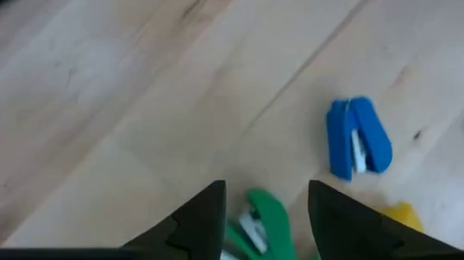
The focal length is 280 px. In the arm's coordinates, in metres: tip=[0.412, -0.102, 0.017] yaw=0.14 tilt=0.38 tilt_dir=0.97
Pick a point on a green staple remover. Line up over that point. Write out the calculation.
Green staple remover: pixel (269, 243)
Going straight down, the gripper lands at: (251, 179)
Gap right in the picture ≈ 0.004 m
Gap up in the picture ≈ -0.025 m
Picture right, in the arm's axes = (cos(yaw), sin(yaw)) = (cos(0.14), sin(0.14)) = (0.990, 0.140)
Picture up, in the arm's axes = (-sin(yaw), cos(yaw)) = (-0.140, 0.990)
Move = gap right × picture right + gap up × picture up = 0.004 × (0.990, 0.140) + (-0.025) × (-0.140, 0.990) = (0.007, -0.024) m
Goal = tip + move = (0.412, -0.102) + (0.007, -0.024) = (0.419, -0.126) m
Length of the move = √(0.007² + (-0.024)²) = 0.025 m
Already lined up (within 0.02 m)? 0.025 ≥ 0.02, so no
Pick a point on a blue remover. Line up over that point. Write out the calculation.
Blue remover: pixel (358, 149)
Going straight down, the gripper lands at: (251, 179)
Gap right in the picture ≈ 0.049 m
Gap up in the picture ≈ 0.015 m
Picture right, in the arm's axes = (cos(yaw), sin(yaw)) = (cos(0.14), sin(0.14)) = (0.990, 0.140)
Picture up, in the arm's axes = (-sin(yaw), cos(yaw)) = (-0.140, 0.990)
Move = gap right × picture right + gap up × picture up = 0.049 × (0.990, 0.140) + 0.015 × (-0.140, 0.990) = (0.046, 0.022) m
Goal = tip + move = (0.412, -0.102) + (0.046, 0.022) = (0.458, -0.080) m
Length of the move = √(0.046² + 0.022²) = 0.051 m
Already lined up (within 0.02 m)? 0.051 ≥ 0.02, so no
